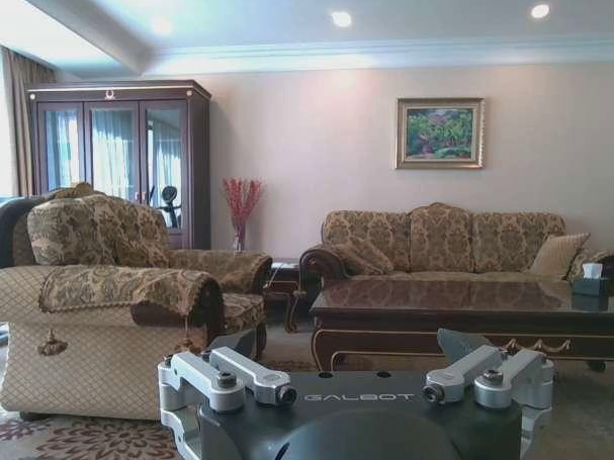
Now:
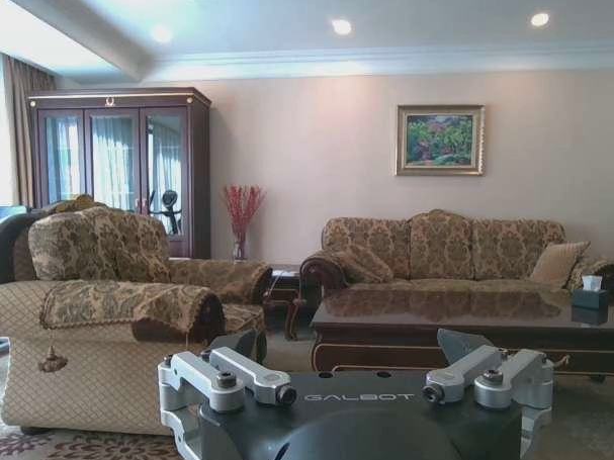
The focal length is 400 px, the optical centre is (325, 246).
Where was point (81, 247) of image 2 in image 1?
[80, 232]
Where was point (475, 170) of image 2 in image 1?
[476, 163]
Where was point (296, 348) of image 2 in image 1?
[296, 339]
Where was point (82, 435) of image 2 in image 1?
[81, 421]
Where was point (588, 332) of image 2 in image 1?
[588, 316]
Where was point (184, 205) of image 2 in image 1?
[184, 199]
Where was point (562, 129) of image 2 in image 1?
[563, 122]
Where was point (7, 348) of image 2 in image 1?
[6, 337]
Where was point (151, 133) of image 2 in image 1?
[150, 129]
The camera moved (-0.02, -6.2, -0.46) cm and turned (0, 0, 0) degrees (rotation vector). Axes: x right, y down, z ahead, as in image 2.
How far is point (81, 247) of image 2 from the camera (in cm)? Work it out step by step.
In image 1: (80, 232)
Lens distortion: small
With the camera's turn undone = (80, 232) rotated by (0, 0, 0) degrees = (80, 232)
Disparity in y = 232 - 247 = -15 px
Pixels from centre = 232 - 246 = -14 px
Depth = (focal length × move down - pixels from centre × move ahead) / disparity = (400 × (-6.2) - (-14) × (-0.46)) / (-15) = (-2480 - 6.44) / (-15) = -2486.44 / (-15) = 165.8 cm
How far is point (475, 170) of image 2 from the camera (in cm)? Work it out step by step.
In image 1: (476, 163)
Lens distortion: small
With the camera's turn undone = (476, 163) rotated by (0, 0, 0) degrees = (476, 163)
Disparity in y = 163 - 170 = -7 px, too small to triangulate
Depth ≈ 358.4 cm
